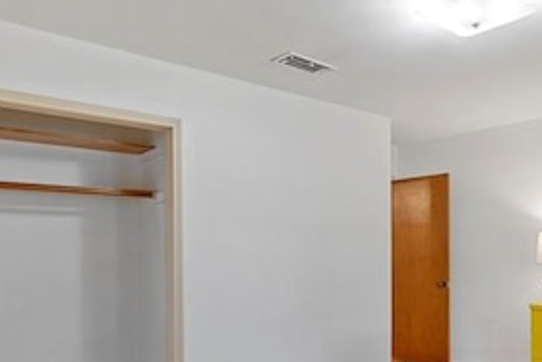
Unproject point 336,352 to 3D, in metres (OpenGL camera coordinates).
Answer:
(0.54, -1.39, -3.91)

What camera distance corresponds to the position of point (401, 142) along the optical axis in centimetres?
561

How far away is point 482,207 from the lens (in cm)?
478

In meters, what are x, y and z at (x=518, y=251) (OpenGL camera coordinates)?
(2.31, -0.66, -4.45)

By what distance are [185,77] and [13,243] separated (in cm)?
155

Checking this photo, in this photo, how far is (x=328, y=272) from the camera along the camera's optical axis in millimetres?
3950

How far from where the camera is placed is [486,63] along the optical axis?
10.2 feet

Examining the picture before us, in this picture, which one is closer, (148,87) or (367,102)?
(148,87)

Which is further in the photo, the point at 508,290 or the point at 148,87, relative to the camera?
the point at 508,290

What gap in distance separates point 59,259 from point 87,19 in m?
1.70

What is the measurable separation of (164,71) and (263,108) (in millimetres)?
739

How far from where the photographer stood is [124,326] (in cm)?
382

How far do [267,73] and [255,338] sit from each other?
1.78m

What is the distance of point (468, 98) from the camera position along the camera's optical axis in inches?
151

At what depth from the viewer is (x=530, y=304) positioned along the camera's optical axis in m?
3.87

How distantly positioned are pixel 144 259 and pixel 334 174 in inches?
62.5

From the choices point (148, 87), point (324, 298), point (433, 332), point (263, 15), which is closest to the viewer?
point (263, 15)

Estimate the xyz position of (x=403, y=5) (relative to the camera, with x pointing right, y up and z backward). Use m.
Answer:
(0.62, 0.79, -2.40)

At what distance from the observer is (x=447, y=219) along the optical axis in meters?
5.10

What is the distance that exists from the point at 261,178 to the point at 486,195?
95.4 inches

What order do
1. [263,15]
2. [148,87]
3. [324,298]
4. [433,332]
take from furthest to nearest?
[433,332] → [324,298] → [148,87] → [263,15]

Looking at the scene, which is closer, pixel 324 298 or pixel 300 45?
pixel 300 45

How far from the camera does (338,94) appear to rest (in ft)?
12.6
